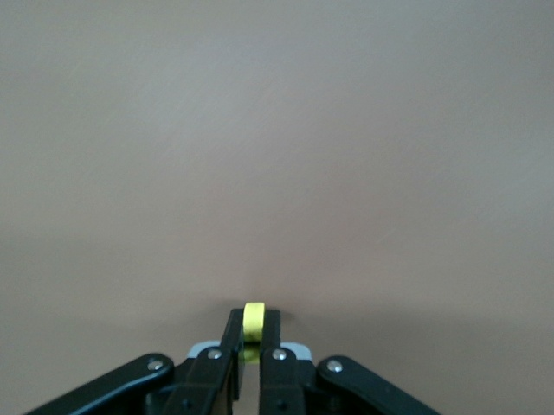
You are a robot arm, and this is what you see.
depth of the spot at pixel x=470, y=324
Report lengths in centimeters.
16.5 cm
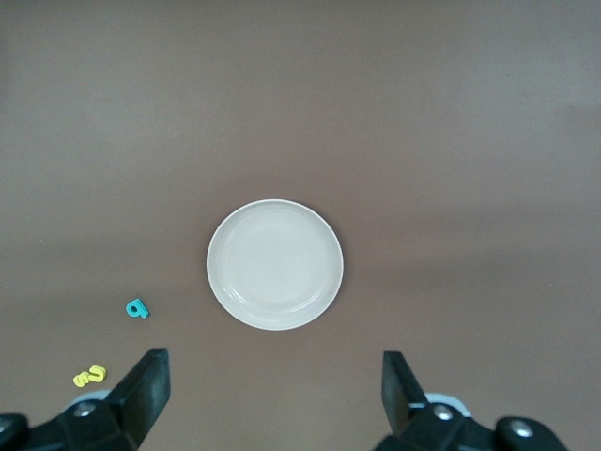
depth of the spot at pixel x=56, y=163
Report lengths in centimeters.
53.1 cm
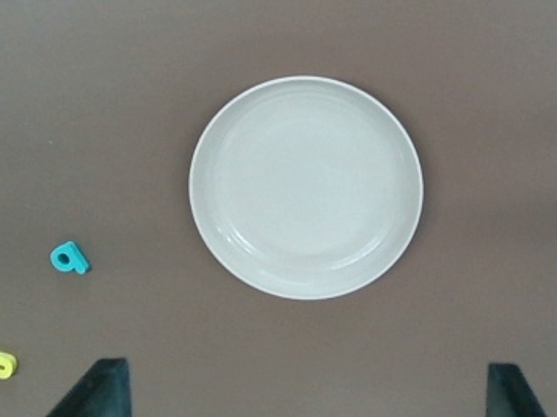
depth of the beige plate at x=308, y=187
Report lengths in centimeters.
53.7 cm
